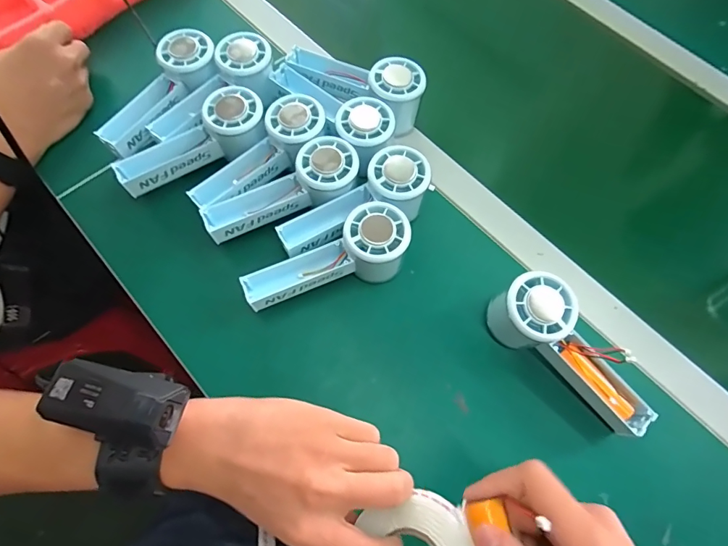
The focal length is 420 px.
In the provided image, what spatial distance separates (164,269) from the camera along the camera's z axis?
0.411 m

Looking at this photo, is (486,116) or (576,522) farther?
(486,116)

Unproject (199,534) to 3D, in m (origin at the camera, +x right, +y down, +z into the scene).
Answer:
(-0.151, 0.241, 0.392)

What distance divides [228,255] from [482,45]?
97.5 cm

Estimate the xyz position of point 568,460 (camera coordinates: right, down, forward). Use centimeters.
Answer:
(17.1, 15.6, 34.9)

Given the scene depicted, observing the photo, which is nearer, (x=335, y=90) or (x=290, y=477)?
(x=290, y=477)

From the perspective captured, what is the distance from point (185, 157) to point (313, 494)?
33.3 centimetres

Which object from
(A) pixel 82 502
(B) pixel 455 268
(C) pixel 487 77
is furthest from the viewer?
(C) pixel 487 77

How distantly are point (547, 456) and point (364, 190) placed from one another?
0.283 metres

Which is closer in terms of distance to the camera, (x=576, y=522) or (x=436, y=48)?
(x=576, y=522)

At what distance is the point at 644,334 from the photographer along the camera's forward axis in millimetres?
378

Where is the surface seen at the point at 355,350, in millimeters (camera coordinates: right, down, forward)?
(-7, 70, 378)

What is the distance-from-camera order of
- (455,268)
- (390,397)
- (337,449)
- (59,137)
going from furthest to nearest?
1. (59,137)
2. (455,268)
3. (390,397)
4. (337,449)

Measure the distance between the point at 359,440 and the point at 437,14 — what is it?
115.1 centimetres

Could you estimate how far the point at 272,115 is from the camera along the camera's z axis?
16.04 inches

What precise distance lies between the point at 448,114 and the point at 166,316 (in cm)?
107.1

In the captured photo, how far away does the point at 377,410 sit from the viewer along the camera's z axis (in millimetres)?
362

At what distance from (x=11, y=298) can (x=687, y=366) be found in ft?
2.436

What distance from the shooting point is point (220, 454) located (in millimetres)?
246

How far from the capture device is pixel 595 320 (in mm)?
380

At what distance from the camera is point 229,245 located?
40.8 cm

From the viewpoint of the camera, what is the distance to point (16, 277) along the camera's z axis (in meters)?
0.523

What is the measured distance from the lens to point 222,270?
1.317ft
